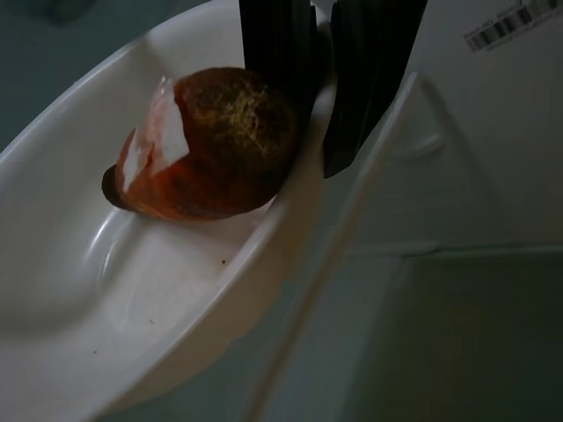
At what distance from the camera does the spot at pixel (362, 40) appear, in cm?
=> 6.6 centimetres.
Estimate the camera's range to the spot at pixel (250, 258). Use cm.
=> 6.5 centimetres.
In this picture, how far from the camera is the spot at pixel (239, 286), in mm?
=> 67 millimetres.
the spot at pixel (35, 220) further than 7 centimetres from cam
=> Yes.
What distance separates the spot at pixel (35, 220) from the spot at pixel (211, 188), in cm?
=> 12.7 centimetres.
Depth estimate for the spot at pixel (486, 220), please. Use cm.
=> 33.5 centimetres.
